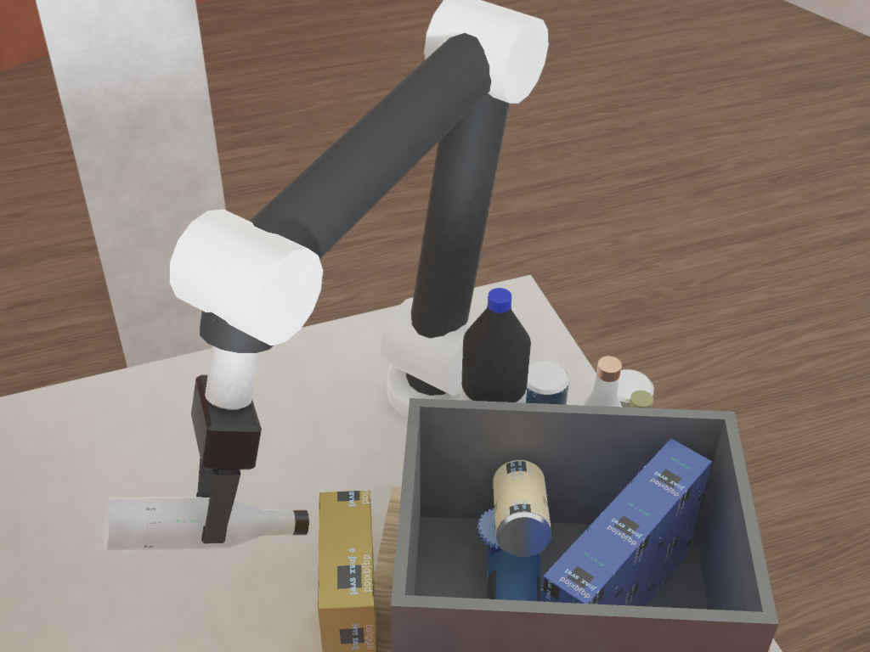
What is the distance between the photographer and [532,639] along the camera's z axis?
1180mm

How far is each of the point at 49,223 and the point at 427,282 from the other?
179.6 cm

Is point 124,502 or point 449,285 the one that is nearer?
point 124,502

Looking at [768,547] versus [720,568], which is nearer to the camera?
[720,568]

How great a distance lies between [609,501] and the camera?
1.47m

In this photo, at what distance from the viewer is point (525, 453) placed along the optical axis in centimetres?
141.0

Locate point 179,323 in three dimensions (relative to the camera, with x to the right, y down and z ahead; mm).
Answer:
(-580, -7, 2516)

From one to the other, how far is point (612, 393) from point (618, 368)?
0.04 meters

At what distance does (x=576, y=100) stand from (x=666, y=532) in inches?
93.74

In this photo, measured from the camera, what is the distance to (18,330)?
2674 millimetres

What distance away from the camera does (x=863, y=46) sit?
12.358 feet

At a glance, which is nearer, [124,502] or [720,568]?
[124,502]

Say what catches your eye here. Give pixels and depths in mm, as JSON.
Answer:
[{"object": "bottle", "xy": [189, 523], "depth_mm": 1255}, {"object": "box", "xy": [346, 572], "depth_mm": 1189}]

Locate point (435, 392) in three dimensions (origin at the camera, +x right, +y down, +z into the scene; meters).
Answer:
(0.001, 0.098, 1.632)

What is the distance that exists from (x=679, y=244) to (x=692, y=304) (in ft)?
0.79

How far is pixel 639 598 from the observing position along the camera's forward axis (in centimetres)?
135.7

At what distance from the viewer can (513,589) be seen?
1.34m

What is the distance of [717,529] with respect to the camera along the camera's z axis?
1366mm
